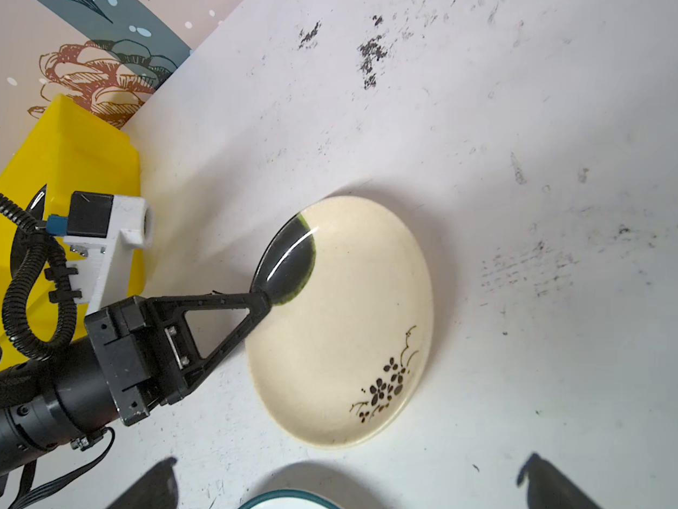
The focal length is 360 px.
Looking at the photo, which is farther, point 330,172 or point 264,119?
point 264,119

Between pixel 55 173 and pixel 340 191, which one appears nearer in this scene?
pixel 340 191

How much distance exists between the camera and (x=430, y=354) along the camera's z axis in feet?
0.684

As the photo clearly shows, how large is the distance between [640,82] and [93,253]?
1.112 feet

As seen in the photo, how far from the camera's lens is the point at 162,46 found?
1.675ft

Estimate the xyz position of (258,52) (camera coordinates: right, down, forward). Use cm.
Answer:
(-8.7, -20.5, 40.9)

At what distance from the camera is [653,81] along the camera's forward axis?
18.1cm

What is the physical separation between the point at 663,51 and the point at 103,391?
356 millimetres

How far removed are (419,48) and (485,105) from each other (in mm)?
79

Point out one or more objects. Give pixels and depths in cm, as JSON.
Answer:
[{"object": "cream plate", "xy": [341, 333], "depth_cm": 24.7}]

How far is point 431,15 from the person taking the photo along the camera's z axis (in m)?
0.279

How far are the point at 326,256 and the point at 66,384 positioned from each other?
0.176m

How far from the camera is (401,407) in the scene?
19.8 centimetres

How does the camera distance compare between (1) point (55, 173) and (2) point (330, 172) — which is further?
(1) point (55, 173)

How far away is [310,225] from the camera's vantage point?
0.276m

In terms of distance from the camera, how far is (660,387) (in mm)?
148

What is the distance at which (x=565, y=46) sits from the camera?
213 millimetres

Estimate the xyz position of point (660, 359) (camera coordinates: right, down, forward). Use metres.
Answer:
(0.140, 0.042, 0.150)
